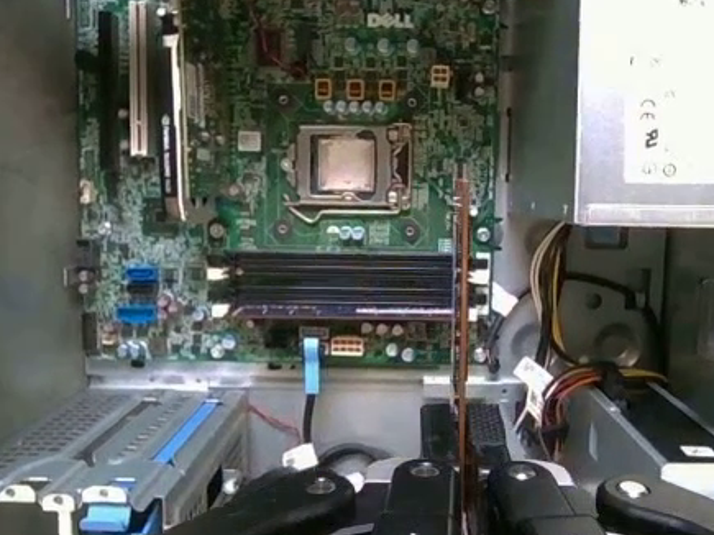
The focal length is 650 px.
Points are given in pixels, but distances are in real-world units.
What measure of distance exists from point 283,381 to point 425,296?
11.0 centimetres

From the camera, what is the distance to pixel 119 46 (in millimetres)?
381

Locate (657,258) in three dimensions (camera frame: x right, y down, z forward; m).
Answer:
(0.185, -0.005, 0.386)

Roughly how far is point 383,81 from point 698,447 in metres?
0.25

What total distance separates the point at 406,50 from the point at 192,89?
12.3 centimetres

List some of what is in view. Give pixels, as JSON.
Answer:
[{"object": "stick", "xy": [460, 327]}]

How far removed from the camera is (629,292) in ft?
1.27

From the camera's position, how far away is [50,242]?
0.37m

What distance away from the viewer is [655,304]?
389 millimetres

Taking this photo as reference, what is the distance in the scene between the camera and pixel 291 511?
10.6 centimetres

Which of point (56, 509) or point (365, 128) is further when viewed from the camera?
point (365, 128)

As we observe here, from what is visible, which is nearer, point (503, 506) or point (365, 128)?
point (503, 506)

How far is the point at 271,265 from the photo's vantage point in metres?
0.39

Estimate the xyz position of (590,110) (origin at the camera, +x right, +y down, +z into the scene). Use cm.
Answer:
(8.6, -5.8, 23.2)

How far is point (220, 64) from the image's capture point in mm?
361

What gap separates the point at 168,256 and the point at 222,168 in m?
0.07

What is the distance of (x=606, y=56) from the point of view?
9.05 inches

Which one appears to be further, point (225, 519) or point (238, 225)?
point (238, 225)
